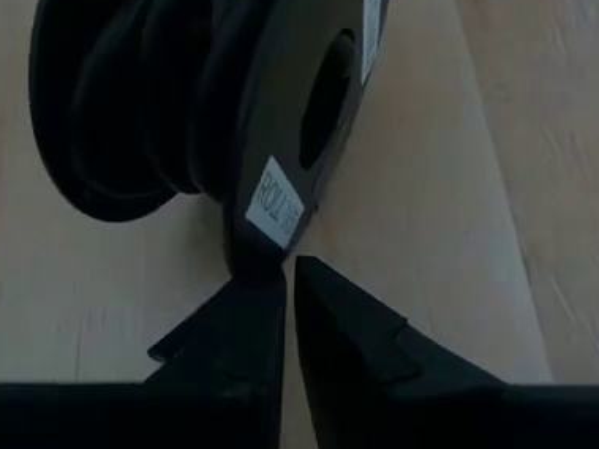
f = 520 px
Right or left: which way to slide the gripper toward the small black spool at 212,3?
left
